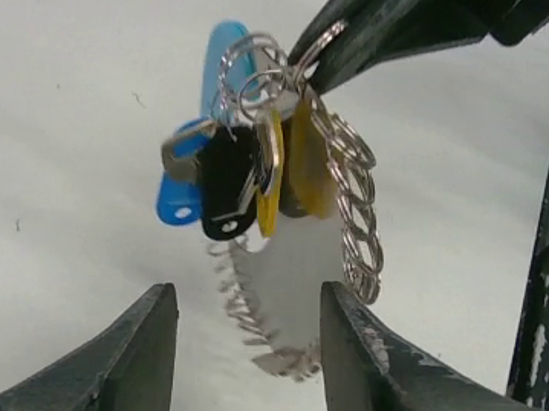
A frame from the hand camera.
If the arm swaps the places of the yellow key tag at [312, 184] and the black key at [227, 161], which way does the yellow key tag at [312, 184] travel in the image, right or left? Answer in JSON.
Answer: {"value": "left"}
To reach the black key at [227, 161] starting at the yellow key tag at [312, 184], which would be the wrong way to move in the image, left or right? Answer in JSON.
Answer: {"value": "right"}
